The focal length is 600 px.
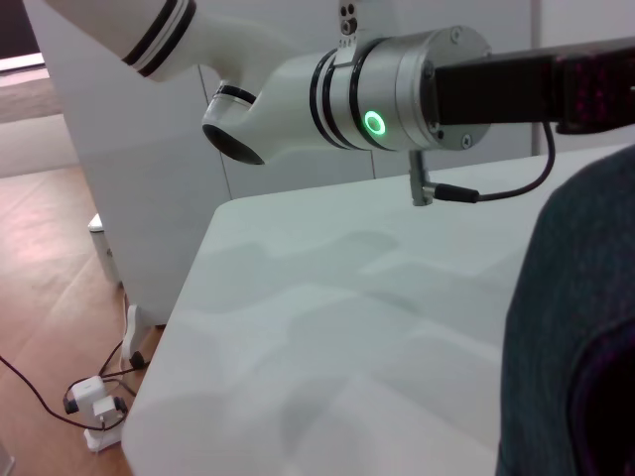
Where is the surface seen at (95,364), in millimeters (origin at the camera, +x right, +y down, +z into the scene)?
(-649, 351, 1720)

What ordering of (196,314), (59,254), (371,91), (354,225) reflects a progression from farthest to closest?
1. (59,254)
2. (354,225)
3. (196,314)
4. (371,91)

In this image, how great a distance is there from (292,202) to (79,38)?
3.259 feet

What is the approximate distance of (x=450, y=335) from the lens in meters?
0.420

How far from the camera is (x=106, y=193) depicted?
1.603 m

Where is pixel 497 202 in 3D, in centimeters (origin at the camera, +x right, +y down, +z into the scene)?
(17.6, -3.9, 61.2)

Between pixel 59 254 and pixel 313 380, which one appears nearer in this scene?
pixel 313 380

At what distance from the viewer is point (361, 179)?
4.911 feet

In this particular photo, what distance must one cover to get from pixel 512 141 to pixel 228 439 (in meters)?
1.167

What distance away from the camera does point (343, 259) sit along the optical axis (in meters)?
0.539

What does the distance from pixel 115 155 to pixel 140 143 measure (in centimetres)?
7.9

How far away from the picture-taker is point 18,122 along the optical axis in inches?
179.51

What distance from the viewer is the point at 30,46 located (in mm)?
4759

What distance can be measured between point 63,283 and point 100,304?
0.277 m

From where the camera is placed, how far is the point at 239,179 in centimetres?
154.0

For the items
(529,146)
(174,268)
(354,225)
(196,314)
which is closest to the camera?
(196,314)

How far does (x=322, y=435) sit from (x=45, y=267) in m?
2.288

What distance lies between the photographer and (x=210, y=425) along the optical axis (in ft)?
1.202

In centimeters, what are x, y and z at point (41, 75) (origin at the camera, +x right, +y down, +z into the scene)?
(-226.2, -132.2, 484.7)

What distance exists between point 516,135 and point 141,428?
1176mm

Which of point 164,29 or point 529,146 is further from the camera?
point 529,146

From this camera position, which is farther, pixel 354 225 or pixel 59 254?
pixel 59 254

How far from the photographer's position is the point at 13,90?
4770 mm
